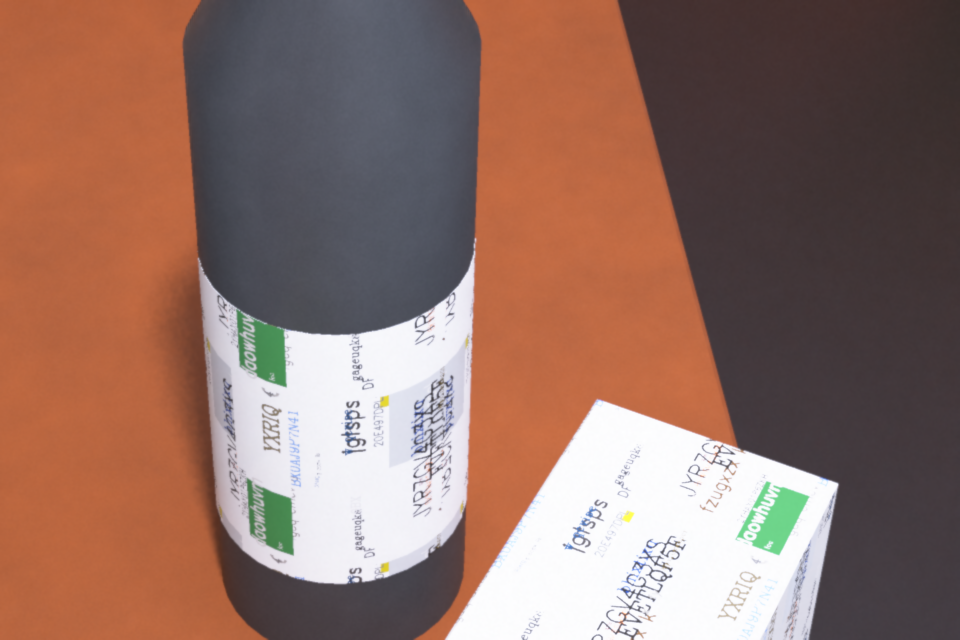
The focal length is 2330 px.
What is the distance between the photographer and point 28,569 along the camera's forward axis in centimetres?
83.7

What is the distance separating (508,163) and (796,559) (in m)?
0.480

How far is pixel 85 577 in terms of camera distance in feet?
2.741

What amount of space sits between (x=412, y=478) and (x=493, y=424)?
0.140 metres

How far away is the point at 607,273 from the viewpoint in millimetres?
963

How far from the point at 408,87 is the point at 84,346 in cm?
30.9

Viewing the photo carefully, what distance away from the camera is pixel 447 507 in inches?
31.05

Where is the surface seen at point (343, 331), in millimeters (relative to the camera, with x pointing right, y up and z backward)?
(-41, -3, -705)

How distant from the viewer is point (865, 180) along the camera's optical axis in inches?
78.71

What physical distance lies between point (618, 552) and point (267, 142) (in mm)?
176

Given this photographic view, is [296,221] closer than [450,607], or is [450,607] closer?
[296,221]

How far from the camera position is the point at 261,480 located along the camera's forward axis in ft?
2.494

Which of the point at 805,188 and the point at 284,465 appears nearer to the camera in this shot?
the point at 284,465

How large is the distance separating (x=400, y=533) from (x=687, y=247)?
117.8 centimetres

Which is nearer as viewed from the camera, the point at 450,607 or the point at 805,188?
the point at 450,607

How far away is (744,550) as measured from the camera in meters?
0.556

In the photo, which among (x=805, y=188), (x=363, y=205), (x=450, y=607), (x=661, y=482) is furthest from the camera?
(x=805, y=188)

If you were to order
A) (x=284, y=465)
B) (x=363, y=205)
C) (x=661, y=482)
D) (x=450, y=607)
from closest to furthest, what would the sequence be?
(x=661, y=482), (x=363, y=205), (x=284, y=465), (x=450, y=607)

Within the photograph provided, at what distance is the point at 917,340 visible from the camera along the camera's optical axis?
1.854 metres

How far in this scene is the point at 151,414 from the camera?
89.6 centimetres

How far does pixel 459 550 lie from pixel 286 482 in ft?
0.293

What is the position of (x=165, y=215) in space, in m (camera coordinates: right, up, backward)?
(-0.133, 0.044, -0.982)

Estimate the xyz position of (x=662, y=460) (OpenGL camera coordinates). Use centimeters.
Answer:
(4.5, -3.5, -57.7)
